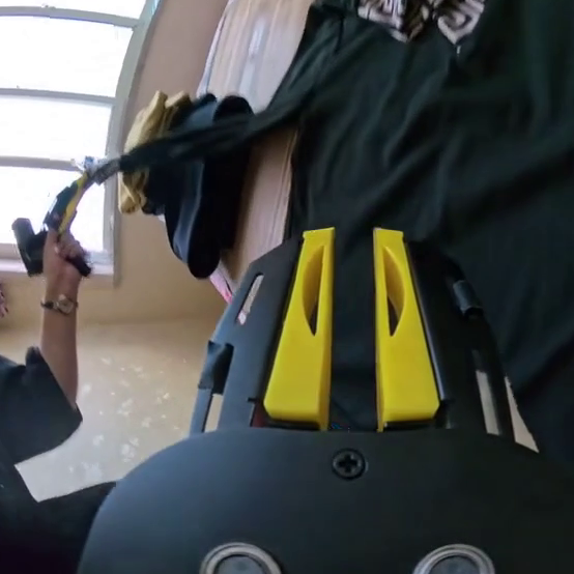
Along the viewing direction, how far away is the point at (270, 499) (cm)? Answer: 4.6 cm
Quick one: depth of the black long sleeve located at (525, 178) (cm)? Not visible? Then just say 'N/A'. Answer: 14.5 cm
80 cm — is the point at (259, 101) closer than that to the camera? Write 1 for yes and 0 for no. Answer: 1
